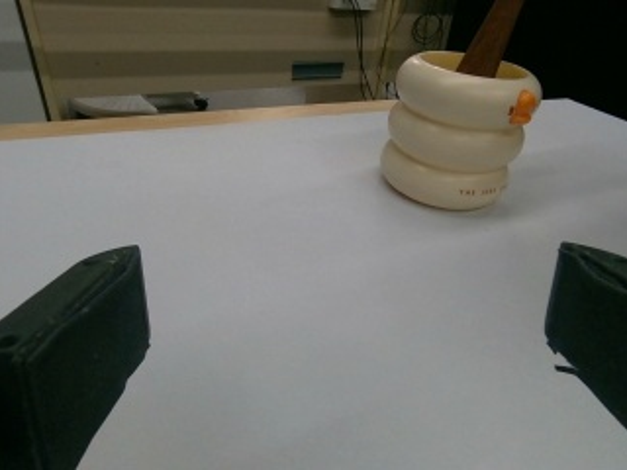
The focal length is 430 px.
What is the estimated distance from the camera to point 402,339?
0.712 ft

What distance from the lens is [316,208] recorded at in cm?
31.3

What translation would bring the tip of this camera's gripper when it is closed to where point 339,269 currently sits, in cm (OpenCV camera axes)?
(0.9, 1.4, 14.6)

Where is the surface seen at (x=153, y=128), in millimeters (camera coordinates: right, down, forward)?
(-171, -114, 448)

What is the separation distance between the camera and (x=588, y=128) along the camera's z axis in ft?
1.794

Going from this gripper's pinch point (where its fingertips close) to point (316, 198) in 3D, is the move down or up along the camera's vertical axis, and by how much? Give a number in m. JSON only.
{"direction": "up", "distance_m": 0.034}

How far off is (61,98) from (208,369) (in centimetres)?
136.5

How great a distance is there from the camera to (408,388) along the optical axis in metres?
0.193

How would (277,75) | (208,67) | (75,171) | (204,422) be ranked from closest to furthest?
(204,422) → (75,171) → (208,67) → (277,75)

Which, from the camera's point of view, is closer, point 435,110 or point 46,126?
point 435,110

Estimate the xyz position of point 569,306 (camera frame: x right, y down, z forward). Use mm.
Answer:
(49, 14, 82)

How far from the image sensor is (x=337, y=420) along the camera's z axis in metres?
0.176

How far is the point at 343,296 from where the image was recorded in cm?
23.9

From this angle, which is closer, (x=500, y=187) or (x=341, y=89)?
(x=500, y=187)

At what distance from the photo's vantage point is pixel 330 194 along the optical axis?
33.2 cm

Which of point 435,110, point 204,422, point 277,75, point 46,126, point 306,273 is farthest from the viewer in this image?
point 277,75

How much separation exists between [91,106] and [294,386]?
6.047 feet

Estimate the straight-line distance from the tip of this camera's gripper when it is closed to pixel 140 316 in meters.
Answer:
0.052

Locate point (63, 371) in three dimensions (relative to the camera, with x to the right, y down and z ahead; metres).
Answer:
(-0.037, 0.020, 0.061)

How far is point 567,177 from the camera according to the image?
41.0 centimetres

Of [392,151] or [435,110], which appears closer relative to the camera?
[435,110]

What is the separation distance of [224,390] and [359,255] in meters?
0.125

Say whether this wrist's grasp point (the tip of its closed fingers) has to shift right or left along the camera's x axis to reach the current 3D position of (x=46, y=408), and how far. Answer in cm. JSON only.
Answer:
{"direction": "left", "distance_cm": 4.5}

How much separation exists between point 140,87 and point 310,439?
4.604ft

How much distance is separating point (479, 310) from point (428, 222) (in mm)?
90

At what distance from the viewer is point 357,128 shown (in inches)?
18.15

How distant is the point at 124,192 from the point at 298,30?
4.324 feet
